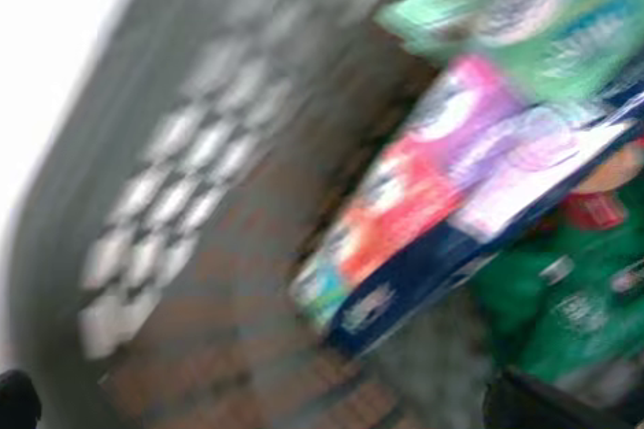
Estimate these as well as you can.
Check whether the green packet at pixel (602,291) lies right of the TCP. yes
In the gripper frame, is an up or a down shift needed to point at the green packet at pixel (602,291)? down
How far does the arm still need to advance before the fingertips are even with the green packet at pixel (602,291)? approx. 13 cm
